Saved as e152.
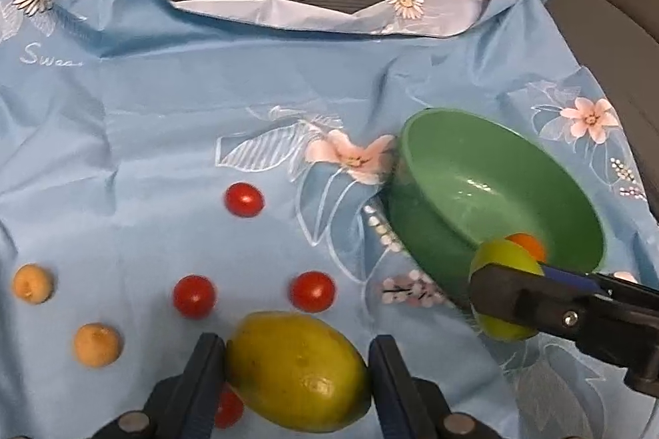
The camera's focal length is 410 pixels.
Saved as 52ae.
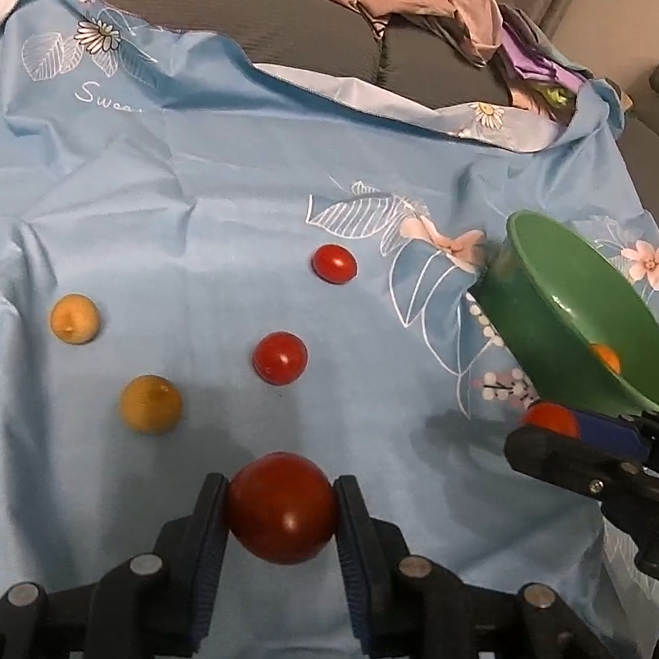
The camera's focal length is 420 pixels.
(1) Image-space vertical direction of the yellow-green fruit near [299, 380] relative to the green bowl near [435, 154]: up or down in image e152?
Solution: down
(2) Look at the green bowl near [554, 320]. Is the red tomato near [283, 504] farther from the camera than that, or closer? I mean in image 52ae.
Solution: closer
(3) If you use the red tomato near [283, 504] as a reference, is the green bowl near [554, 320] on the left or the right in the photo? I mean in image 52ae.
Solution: right
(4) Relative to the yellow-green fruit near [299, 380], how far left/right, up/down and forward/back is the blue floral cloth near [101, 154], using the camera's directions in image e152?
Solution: left: 157 mm, up: 106 mm and forward: 188 mm
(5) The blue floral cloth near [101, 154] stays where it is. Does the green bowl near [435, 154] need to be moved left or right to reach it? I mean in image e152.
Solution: left
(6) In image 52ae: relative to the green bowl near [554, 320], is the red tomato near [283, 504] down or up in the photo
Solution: down
